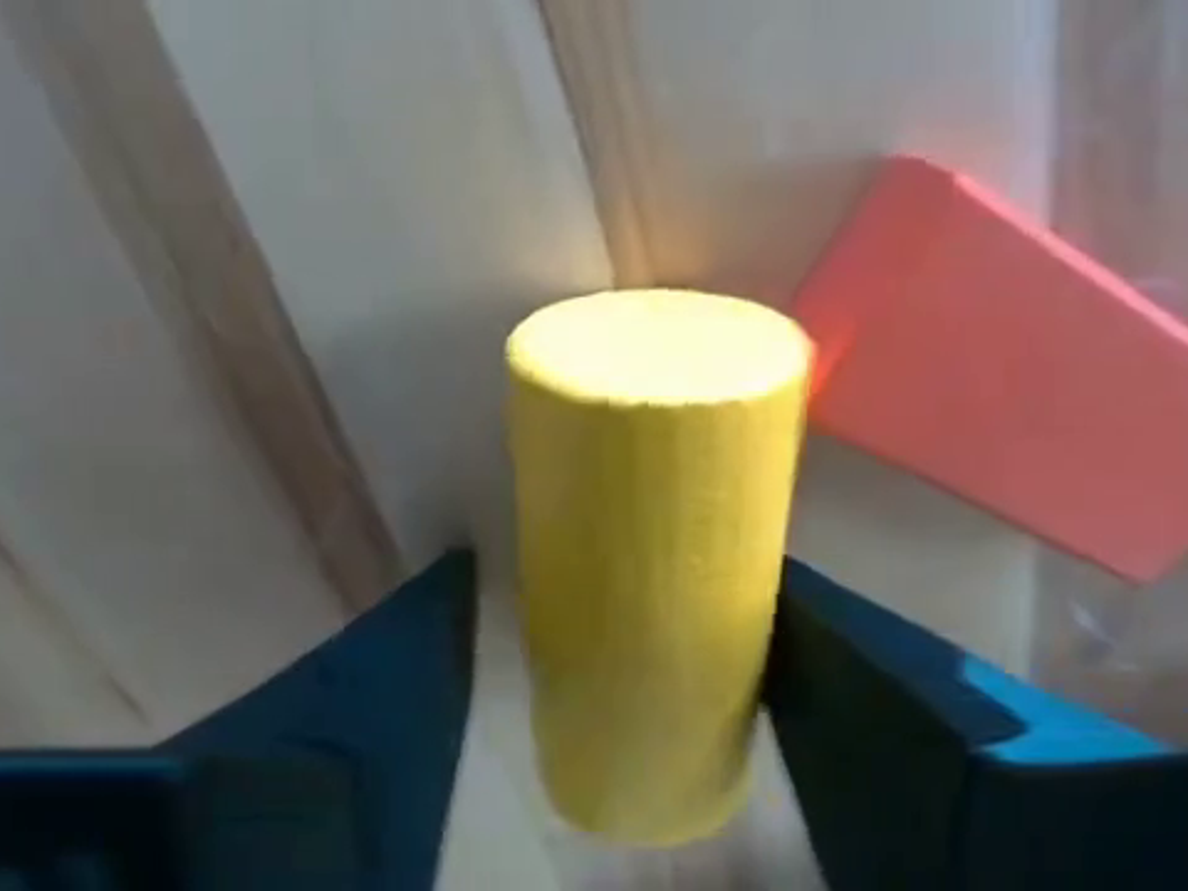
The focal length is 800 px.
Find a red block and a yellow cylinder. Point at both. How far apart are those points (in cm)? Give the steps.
Red block: pixel (1038, 372), depth ≈ 8.8 cm
Yellow cylinder: pixel (654, 496), depth ≈ 7.2 cm
Difference across the image ≈ 4.6 cm
Depth difference = 8.8 - 7.2 = 1.6 cm
Distance = √(difference across the image² + depth difference²) = √(4.6² + 1.6²) = 4.9 cm
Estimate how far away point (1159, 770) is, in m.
0.04
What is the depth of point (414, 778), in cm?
7.3
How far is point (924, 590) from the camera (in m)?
0.12
